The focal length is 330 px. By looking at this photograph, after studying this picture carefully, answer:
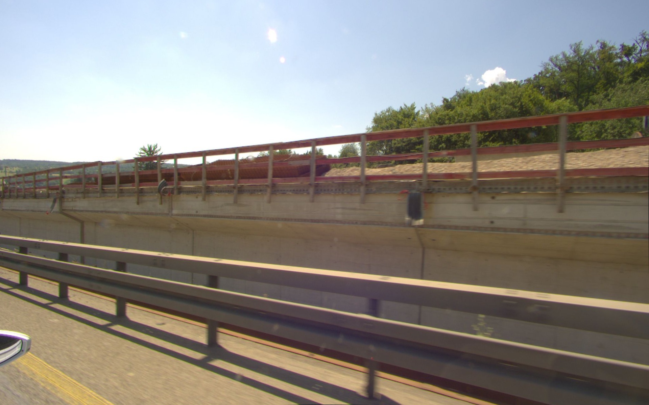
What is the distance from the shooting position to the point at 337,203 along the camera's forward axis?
955 cm

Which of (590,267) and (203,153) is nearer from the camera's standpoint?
(590,267)

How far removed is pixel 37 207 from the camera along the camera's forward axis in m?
20.8

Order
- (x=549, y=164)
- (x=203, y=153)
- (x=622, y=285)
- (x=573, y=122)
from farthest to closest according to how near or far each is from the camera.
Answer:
(x=203, y=153) > (x=549, y=164) > (x=622, y=285) > (x=573, y=122)

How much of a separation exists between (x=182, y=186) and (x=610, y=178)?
1306cm

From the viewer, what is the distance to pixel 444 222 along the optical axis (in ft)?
26.4

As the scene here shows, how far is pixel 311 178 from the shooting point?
9.78 metres

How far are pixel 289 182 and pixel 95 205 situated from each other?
12388mm

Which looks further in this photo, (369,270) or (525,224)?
(369,270)

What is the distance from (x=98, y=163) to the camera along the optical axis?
53.7 feet

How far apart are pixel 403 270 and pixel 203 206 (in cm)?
764

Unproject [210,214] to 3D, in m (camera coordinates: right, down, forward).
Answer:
(-4.27, 0.20, 12.35)

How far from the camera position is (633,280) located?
7.20m

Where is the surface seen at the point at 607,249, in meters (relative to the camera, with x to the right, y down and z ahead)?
(5.84, 0.82, 6.87)

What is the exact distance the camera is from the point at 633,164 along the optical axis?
7663mm

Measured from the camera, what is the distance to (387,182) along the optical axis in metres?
8.75

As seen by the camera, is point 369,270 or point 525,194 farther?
point 369,270

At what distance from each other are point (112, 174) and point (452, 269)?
15.3 meters

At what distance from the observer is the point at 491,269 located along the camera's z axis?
857cm

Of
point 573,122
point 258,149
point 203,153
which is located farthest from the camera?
point 203,153

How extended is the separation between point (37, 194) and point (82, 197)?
19.8ft

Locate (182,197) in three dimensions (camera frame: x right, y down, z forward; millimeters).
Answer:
(-5644, -420, 13152)

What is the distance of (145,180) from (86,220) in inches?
285
